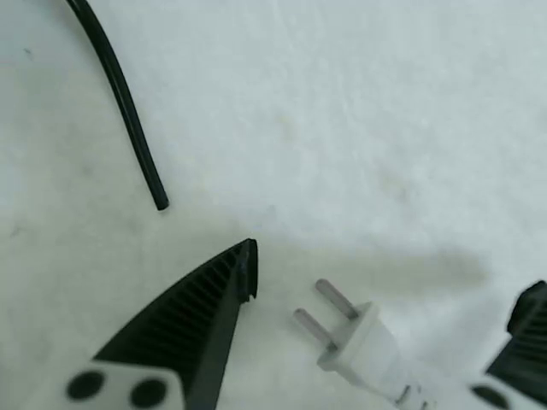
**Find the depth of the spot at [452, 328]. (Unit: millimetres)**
125

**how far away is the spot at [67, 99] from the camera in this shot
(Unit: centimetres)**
12.8

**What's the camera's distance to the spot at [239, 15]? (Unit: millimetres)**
117

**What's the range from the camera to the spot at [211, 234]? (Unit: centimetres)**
13.0

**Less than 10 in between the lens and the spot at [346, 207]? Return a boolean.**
true

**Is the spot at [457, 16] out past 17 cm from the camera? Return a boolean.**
false

